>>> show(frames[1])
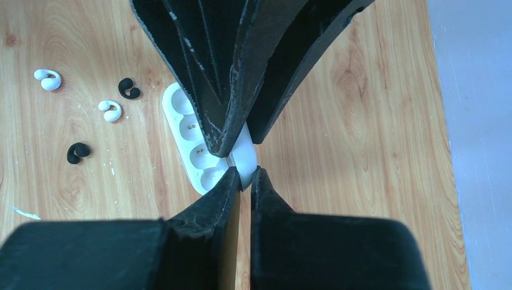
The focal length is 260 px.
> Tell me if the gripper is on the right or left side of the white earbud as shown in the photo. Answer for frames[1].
Right.
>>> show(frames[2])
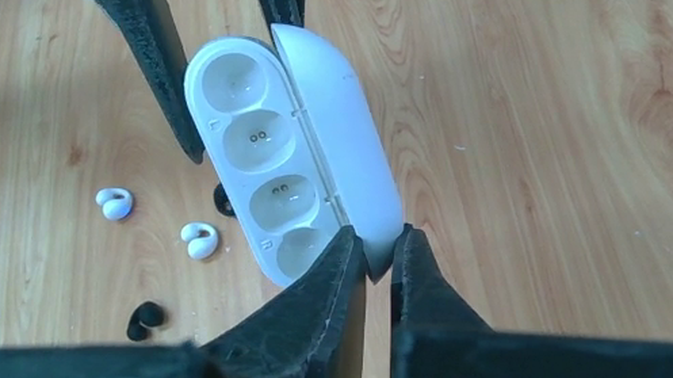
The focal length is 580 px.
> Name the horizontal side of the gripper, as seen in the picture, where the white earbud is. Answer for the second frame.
Left.
